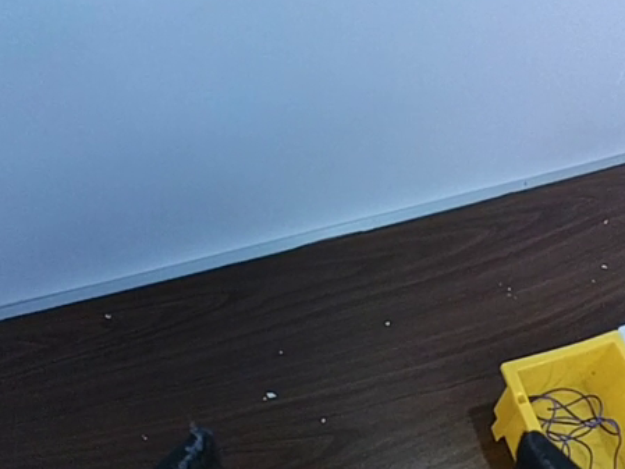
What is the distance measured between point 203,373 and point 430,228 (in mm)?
313

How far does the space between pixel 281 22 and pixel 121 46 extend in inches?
5.86

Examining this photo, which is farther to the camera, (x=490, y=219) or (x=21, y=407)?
(x=490, y=219)

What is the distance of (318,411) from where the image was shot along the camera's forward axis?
1.327ft

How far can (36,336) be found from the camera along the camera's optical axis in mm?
477

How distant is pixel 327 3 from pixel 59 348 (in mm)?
457

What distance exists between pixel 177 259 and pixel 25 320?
20.9 centimetres

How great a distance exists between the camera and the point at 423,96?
19.59 inches

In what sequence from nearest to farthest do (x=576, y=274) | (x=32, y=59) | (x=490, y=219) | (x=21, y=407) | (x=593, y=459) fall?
(x=593, y=459)
(x=32, y=59)
(x=21, y=407)
(x=576, y=274)
(x=490, y=219)

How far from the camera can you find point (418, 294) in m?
0.49

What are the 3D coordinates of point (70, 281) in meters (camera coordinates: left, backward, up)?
(0.303, -0.533, -0.060)

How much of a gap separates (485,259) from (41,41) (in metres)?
0.52

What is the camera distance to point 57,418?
40.5 cm

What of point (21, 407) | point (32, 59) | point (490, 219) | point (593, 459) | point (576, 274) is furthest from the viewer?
point (490, 219)

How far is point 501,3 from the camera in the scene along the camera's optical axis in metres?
0.44

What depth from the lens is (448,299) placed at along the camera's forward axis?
0.48 meters

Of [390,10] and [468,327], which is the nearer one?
[390,10]

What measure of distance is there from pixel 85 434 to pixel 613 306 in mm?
571

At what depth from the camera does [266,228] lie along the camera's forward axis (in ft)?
1.85

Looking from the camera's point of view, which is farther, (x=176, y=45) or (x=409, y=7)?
(x=409, y=7)

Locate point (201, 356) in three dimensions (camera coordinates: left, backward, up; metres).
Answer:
(0.113, -0.454, -0.123)

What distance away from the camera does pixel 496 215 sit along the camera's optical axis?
0.57 metres

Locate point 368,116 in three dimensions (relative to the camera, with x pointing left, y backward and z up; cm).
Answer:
(-6.0, -49.7, 12.9)
